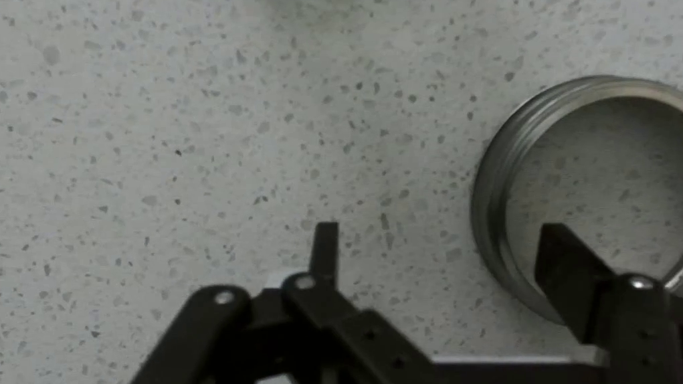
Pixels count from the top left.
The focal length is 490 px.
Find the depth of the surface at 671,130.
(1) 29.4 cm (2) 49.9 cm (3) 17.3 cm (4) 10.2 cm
3
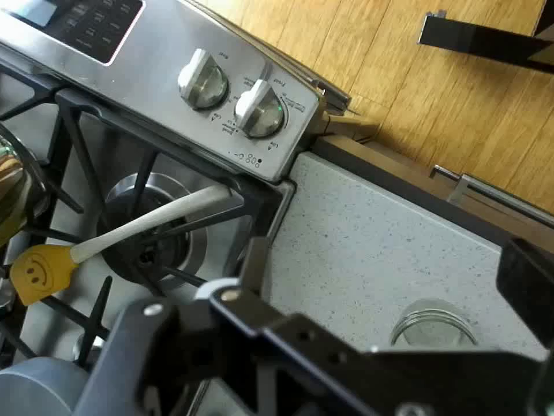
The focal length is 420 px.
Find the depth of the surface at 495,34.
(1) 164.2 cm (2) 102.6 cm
2
